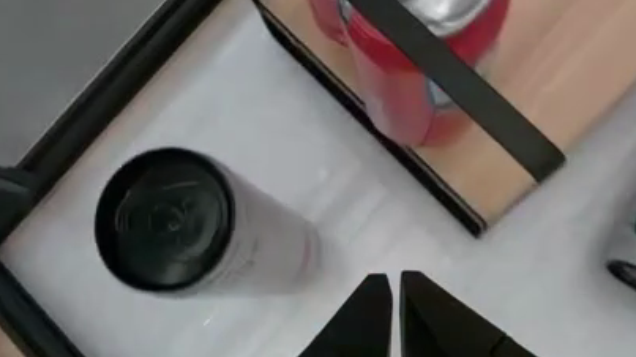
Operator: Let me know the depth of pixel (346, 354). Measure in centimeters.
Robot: 6.7 cm or so.
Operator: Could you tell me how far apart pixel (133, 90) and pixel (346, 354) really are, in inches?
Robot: About 14.1 in.
